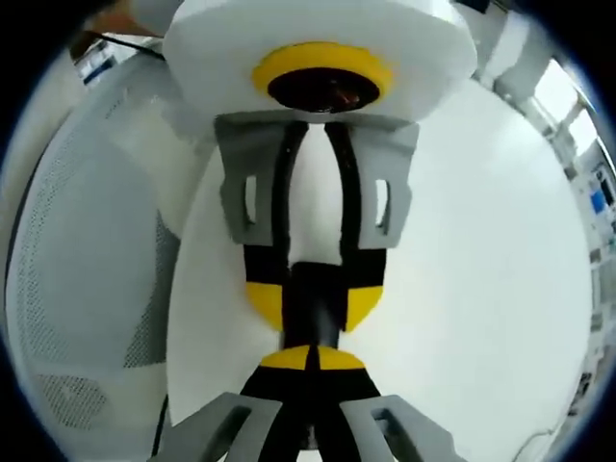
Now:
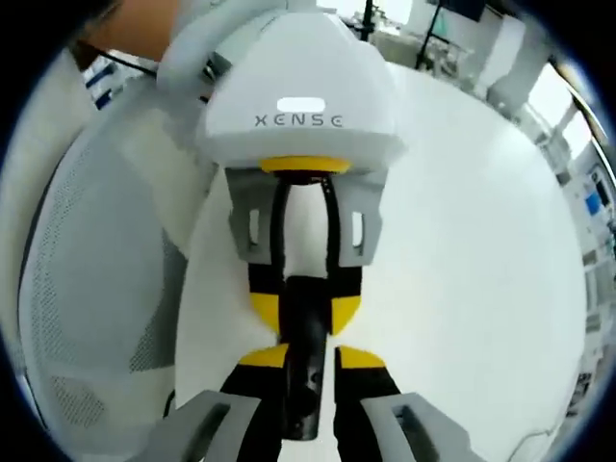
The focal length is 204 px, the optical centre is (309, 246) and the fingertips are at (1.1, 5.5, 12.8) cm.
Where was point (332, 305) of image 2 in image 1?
[348, 297]
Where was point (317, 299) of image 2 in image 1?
[328, 288]
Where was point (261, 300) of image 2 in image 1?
[260, 293]
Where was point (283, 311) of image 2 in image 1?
[287, 304]
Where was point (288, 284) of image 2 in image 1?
[293, 272]
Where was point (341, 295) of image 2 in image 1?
[359, 285]
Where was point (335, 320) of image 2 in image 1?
[350, 315]
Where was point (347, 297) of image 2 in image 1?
[367, 288]
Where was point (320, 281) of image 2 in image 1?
[332, 268]
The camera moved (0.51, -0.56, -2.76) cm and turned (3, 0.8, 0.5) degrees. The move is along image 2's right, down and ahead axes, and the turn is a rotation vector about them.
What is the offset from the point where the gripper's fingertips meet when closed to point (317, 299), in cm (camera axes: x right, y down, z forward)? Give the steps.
In image 1: (328, 288)
Lens distortion: small
Without the rotation = (328, 288) rotated by (-3, -0.8, -0.5) degrees = (326, 299)
Disparity in x = 326 − 317 = 9 px, too small to triangulate
Depth by eye ≈ 16.1 cm
Right of the camera = (x − centre x) × depth / focal length = (317 − 309) × 16.1 / 204 = 0.6 cm
Down from the camera = (y − centre y) × depth / focal length = (299 − 246) × 16.1 / 204 = 4.2 cm
Offset = (right, down, depth) − fingertips = (0.6, 4.2, 16.1) − (1.1, 5.5, 12.8) = (-0.5, -1.3, 3.3) cm
If I closed now, would that point be between the fingertips? no
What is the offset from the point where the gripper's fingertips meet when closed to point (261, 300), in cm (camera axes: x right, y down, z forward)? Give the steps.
In image 1: (260, 293)
Lens distortion: small
Without the rotation = (260, 293) rotated by (-3, -0.8, -0.5) degrees = (257, 305)
Disparity in y = 305 − 300 = 5 px, too small to triangulate
Depth by eye ≈ 13.7 cm
Right of the camera ≈ -3.4 cm
Down from the camera ≈ 3.8 cm
Offset = (right, down, depth) − fingertips = (-3.4, 3.8, 13.7) − (1.1, 5.5, 12.8) = (-4.5, -1.7, 0.9) cm
If I closed now, would that point be between the fingertips? maybe
